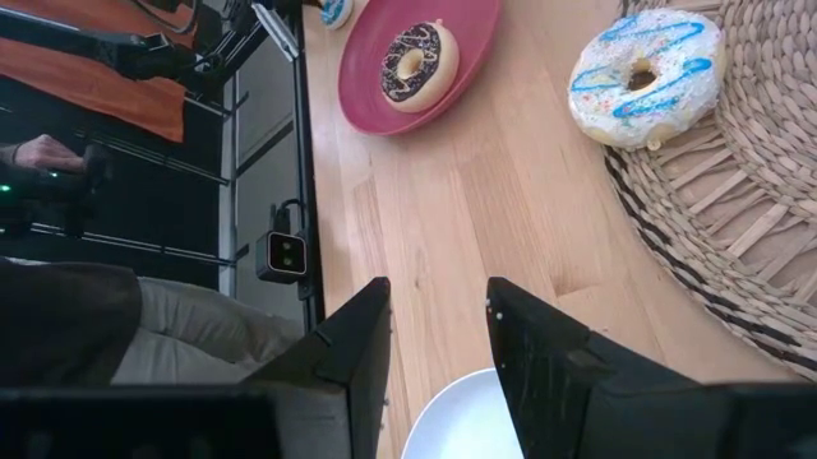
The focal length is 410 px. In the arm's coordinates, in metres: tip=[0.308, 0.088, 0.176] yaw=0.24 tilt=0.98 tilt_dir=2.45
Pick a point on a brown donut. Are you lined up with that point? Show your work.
Brown donut: pixel (415, 63)
Going straight down, the gripper lands at: (636, 344)
Gap right in the picture ≈ -0.130 m
Gap up in the picture ≈ 0.258 m
Picture right, in the arm's axes = (cos(yaw), sin(yaw)) = (cos(0.24), sin(0.24)) = (0.971, 0.238)
Picture up, in the arm's axes = (-sin(yaw), cos(yaw)) = (-0.238, 0.971)
Move = gap right * picture right + gap up * picture up = -0.130 * (0.971, 0.238) + 0.258 * (-0.238, 0.971) = (-0.188, 0.220) m
Target = tip + move = (0.308, 0.088) + (-0.188, 0.220) = (0.120, 0.308) m
Distance to move = sqrt((-0.188)^2 + 0.220^2) = 0.289 m
Lined up (within 0.02 m)? 0.289 >= 0.02, so no
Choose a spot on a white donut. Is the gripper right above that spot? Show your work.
White donut: pixel (645, 77)
Going straight down, the gripper lands at: (636, 344)
Gap right in the picture ≈ 0.040 m
Gap up in the picture ≈ 0.151 m
Picture right, in the arm's axes = (cos(yaw), sin(yaw)) = (cos(0.24), sin(0.24)) = (0.971, 0.238)
Picture up, in the arm's axes = (-sin(yaw), cos(yaw)) = (-0.238, 0.971)
Move = gap right * picture right + gap up * picture up = 0.040 * (0.971, 0.238) + 0.151 * (-0.238, 0.971) = (0.003, 0.156) m
Target = tip + move = (0.308, 0.088) + (0.003, 0.156) = (0.311, 0.244) m
Distance to move = sqrt(0.003^2 + 0.156^2) = 0.156 m
Lined up (within 0.02 m)? 0.156 >= 0.02, so no
